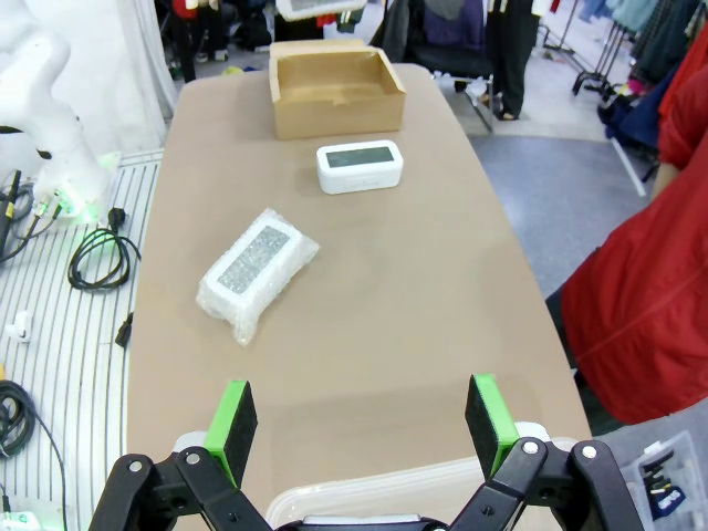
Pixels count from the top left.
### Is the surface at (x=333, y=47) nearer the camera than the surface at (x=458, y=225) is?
No

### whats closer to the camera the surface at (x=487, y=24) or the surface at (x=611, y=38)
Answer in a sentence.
Between the surface at (x=611, y=38) and the surface at (x=487, y=24), the nearer to the camera turns out to be the surface at (x=487, y=24).

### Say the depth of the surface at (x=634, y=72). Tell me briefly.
The scene depth at the surface at (x=634, y=72) is 2.29 m.

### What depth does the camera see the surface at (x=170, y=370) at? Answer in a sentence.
From the lens, the surface at (x=170, y=370) is about 0.47 m away.

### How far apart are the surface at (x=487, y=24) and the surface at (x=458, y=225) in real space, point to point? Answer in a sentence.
The surface at (x=458, y=225) lies at a distance from the surface at (x=487, y=24) of about 2.07 m.

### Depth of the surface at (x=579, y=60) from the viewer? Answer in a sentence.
The camera is separated from the surface at (x=579, y=60) by 3.06 m.

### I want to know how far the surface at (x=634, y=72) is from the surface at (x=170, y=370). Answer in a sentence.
Measured point to point, the surface at (x=634, y=72) and the surface at (x=170, y=370) are 3.44 m apart.

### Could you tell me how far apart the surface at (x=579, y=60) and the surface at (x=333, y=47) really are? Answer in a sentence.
The estimated distance from the surface at (x=333, y=47) to the surface at (x=579, y=60) is 3.51 m.

